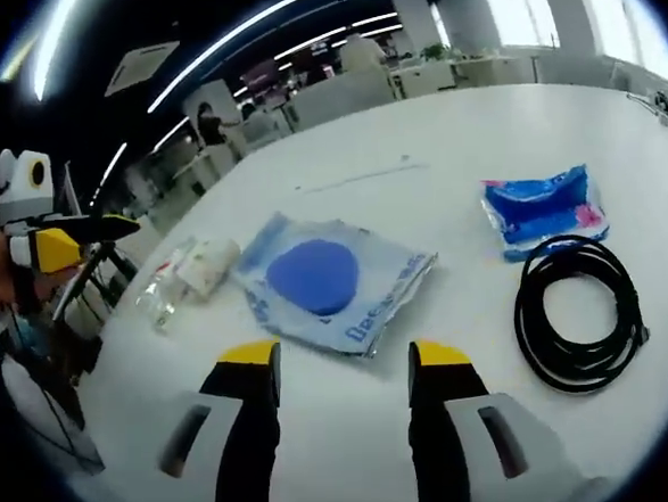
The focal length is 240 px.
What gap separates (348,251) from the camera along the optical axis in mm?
233

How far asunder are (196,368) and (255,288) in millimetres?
115

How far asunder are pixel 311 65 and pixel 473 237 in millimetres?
3349

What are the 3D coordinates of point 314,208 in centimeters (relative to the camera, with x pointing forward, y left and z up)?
(34.7, 2.8, 6.1)

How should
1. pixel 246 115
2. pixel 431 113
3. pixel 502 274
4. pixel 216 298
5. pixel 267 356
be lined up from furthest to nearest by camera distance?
pixel 246 115 → pixel 431 113 → pixel 216 298 → pixel 502 274 → pixel 267 356

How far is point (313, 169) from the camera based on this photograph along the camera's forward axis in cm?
48.5

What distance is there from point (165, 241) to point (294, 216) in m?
0.498

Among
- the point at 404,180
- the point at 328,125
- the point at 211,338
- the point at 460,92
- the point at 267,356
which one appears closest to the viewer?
the point at 267,356

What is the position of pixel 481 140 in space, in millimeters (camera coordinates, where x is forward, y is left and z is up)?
(314, -246, 180)

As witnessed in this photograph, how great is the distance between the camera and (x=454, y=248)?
0.638 feet

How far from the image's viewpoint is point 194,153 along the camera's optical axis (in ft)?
13.800

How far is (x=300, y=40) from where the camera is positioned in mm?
3318

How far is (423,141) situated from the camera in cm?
38.5

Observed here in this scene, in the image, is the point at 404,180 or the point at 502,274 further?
the point at 404,180

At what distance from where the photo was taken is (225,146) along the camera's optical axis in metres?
3.114

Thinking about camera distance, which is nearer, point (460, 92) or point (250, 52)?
point (460, 92)

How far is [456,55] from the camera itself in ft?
6.382

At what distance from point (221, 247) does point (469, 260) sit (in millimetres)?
276

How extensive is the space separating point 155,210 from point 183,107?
2.268 meters

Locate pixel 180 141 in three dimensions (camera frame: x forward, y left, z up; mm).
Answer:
(4008, 3330, 2277)

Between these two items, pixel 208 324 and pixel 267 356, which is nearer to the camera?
pixel 267 356

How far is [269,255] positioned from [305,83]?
3.221 meters

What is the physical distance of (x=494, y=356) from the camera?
0.116 metres
